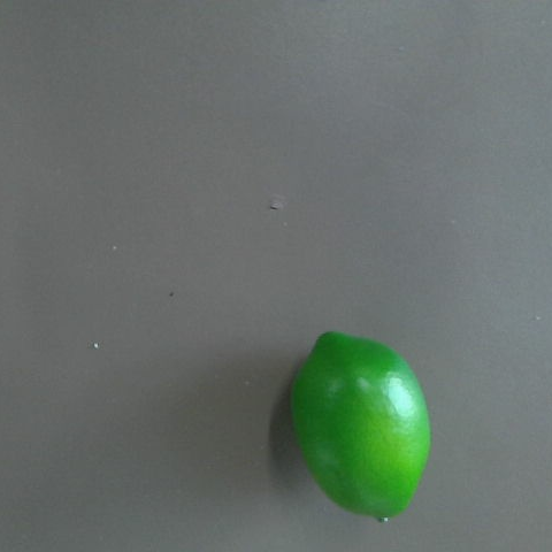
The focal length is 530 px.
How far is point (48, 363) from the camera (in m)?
0.238
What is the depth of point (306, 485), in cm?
24.1
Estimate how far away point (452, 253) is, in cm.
24.0
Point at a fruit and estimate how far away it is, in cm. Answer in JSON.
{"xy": [360, 423], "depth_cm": 19.2}
